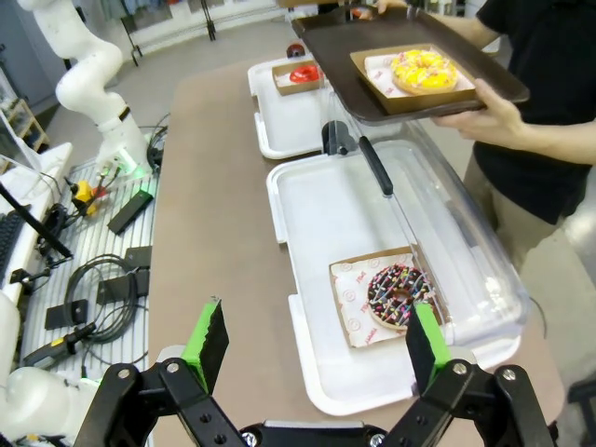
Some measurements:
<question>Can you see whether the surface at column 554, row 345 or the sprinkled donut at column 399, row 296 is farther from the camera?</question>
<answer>the surface at column 554, row 345</answer>
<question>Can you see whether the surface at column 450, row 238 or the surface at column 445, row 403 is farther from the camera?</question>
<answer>the surface at column 450, row 238</answer>
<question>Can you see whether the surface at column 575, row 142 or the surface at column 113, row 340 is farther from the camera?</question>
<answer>the surface at column 113, row 340</answer>
